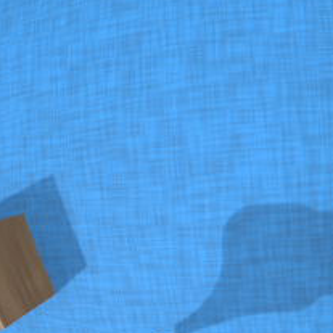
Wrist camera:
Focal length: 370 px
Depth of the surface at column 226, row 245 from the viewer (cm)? 12.1 centimeters
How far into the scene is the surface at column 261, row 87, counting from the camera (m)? 0.116 meters
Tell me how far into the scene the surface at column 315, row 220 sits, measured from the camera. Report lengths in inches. 4.4 inches
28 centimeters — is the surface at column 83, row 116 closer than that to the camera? yep
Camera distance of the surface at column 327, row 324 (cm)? 11.1 centimeters
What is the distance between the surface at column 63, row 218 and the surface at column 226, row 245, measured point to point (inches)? 2.5 inches
